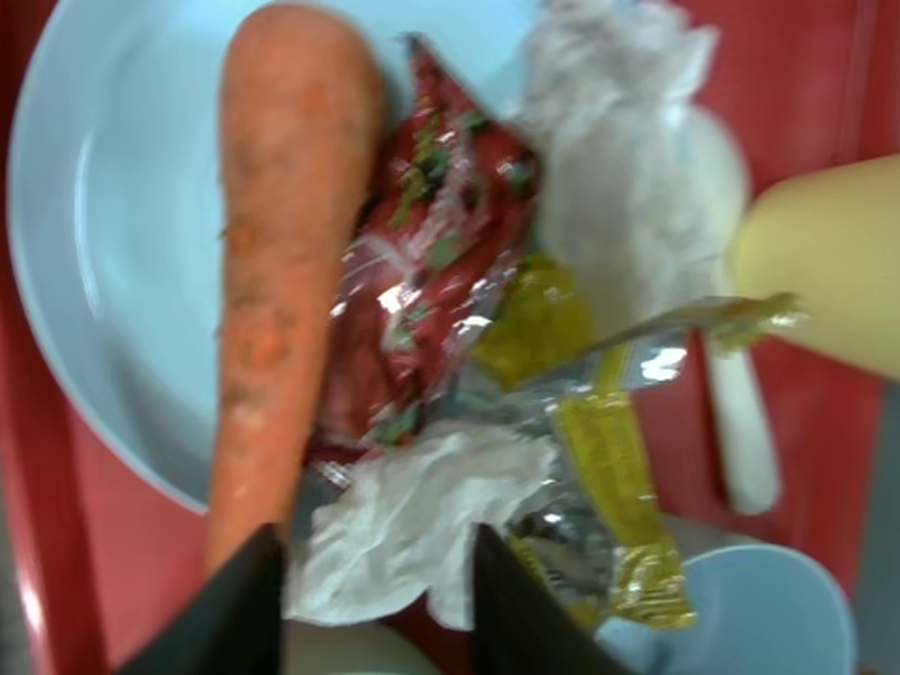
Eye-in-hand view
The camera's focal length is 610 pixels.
Check the distance from my fingertips to the red serving tray @ [824, 72].

0.236 m in a straight line.

How far from the tips of my gripper is the white tissue @ [387, 554]?

Around 0.059 m to the white tissue @ [387, 554].

How should I move — left/right, up/down — so the gripper aims at the light blue bowl @ [775, 629]?

The offset is 0.147 m to the right and 0.123 m down.

